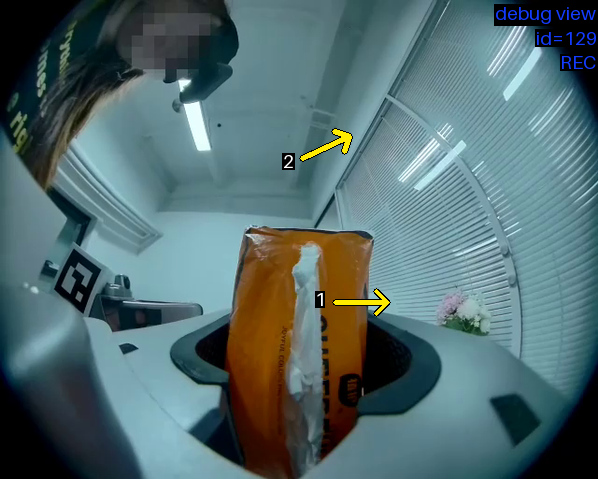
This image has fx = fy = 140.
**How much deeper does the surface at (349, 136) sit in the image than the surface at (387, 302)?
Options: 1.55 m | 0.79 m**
0.79 m

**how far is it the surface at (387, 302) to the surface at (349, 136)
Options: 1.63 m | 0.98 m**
1.63 m

